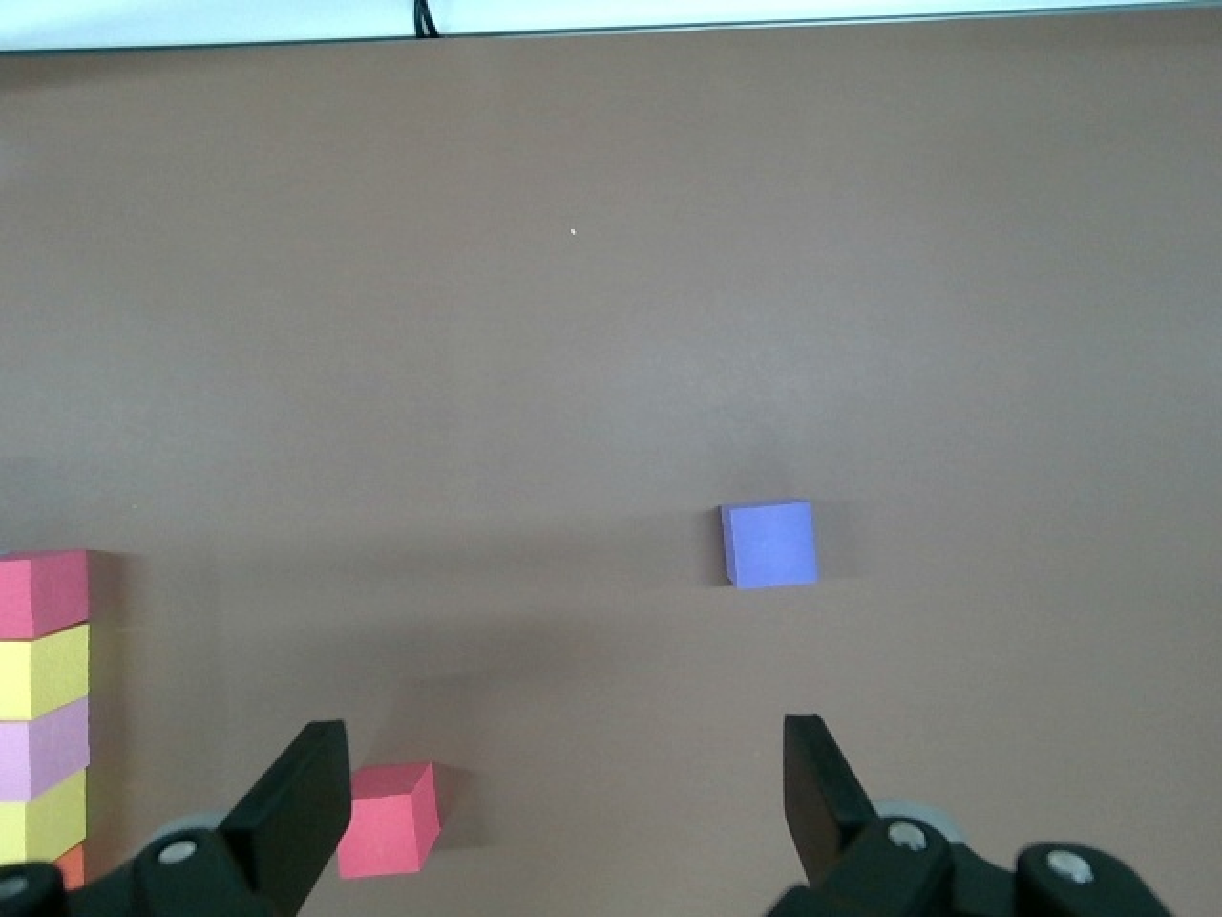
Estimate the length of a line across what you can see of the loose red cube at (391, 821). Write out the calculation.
Physical span: about 8.1 cm
Endpoints: (391, 765), (391, 875)
Span in the image = 875 - 765 = 110 px
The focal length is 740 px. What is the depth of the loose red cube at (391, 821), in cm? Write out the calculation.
Depth = focal length * physical span / span in the image = 740 * 8.1 / 110 = 54.5 cm
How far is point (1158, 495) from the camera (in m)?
0.598
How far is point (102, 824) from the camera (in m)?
0.614
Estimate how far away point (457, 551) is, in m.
0.607
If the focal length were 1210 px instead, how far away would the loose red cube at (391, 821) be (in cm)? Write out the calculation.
Depth = focal length * physical span / span in the image = 1210 * 8.1 / 110 = 89.1 cm
